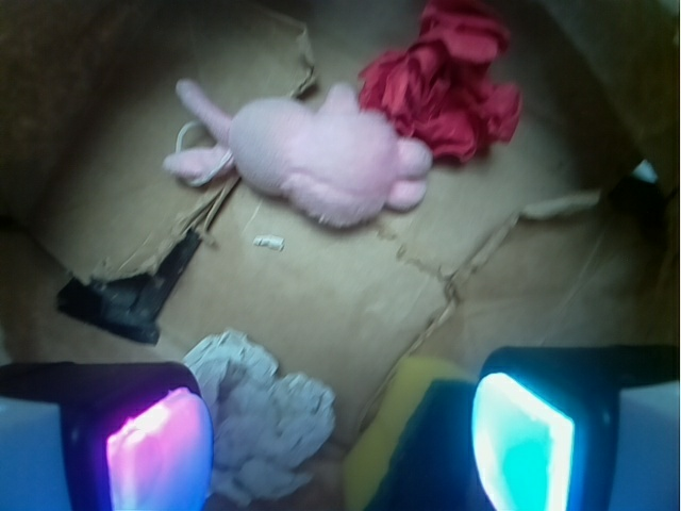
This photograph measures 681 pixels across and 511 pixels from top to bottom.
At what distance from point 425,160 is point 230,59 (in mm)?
101

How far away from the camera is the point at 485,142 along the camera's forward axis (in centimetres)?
13.9

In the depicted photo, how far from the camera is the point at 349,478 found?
0.432 feet

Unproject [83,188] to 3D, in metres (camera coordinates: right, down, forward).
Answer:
(-0.114, -0.034, 0.160)

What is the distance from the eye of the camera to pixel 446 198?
0.154 m

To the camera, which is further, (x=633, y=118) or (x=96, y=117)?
(x=96, y=117)

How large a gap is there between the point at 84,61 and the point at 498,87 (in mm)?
183

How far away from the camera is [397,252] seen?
154 mm

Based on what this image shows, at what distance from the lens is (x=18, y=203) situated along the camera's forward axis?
156mm

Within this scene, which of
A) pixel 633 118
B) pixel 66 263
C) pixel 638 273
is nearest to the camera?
pixel 633 118

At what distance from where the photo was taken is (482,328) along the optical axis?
0.152 m

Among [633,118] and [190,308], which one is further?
[190,308]

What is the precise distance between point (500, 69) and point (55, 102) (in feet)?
0.667

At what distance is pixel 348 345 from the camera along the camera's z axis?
0.153 metres

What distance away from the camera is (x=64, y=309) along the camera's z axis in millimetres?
150

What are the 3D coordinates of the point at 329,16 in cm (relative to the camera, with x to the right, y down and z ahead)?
(0.3, -11.3, 15.7)

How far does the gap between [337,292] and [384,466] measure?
69 mm

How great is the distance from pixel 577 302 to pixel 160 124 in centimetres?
20.6

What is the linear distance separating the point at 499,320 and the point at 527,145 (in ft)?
0.263

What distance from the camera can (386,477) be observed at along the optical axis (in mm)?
113

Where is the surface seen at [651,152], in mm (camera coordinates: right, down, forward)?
(104, -34, 100)

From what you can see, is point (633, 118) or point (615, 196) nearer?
point (633, 118)

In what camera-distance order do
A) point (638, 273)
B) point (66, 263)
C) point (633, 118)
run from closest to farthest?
point (633, 118), point (638, 273), point (66, 263)
